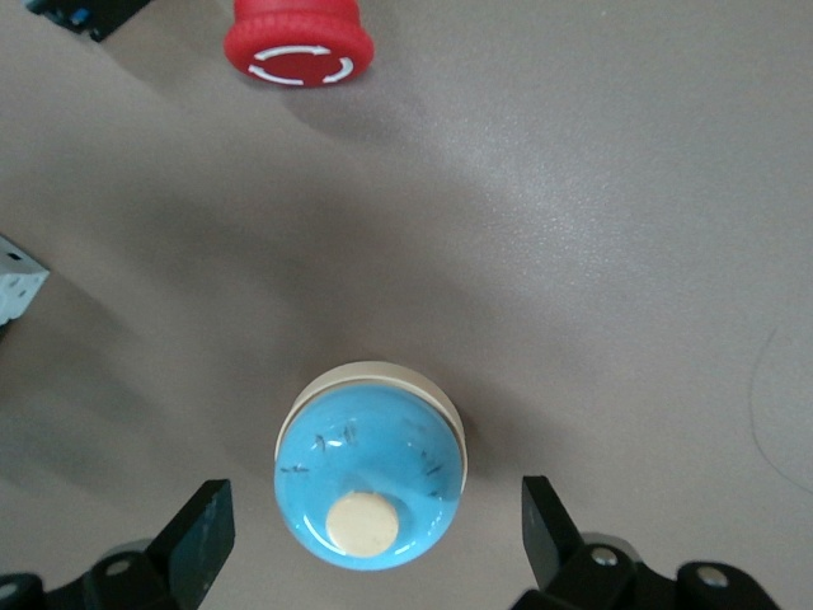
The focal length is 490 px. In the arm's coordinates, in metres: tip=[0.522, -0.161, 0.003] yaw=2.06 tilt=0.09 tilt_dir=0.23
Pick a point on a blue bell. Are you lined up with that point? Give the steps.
Blue bell: pixel (369, 489)
Spot straight below the gripper: (376, 485)
Error right in the image: about 0.000 m
Error up in the image: about 0.015 m
Image right, in the arm's axes = (cos(yaw), sin(yaw)) = (cos(2.06), sin(2.06)) = (-0.470, 0.883)
Image up, in the arm's axes = (-sin(yaw), cos(yaw)) = (-0.883, -0.470)
Move = error right * image right + error up * image up = 0.000 * (-0.470, 0.883) + 0.015 * (-0.883, -0.470) = (-0.013, -0.007) m
Target = tip + move = (0.522, -0.161) + (-0.013, -0.007) = (0.509, -0.168) m
Distance to move = sqrt((-0.013)^2 + (-0.007)^2) = 0.015 m
Lined up (within 0.02 m)? 0.015 < 0.02, so yes
